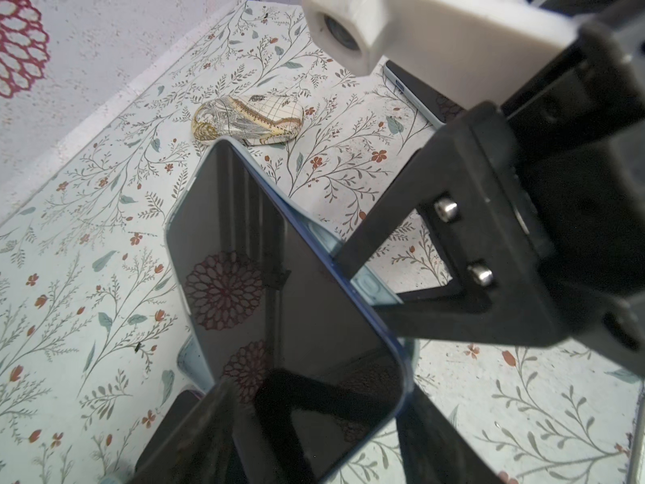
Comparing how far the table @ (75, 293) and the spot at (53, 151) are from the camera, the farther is the spot at (53, 151).
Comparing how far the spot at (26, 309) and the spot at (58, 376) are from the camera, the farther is the spot at (26, 309).
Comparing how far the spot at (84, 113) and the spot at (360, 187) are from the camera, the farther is the spot at (84, 113).
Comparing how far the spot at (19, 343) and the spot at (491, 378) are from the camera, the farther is the spot at (19, 343).
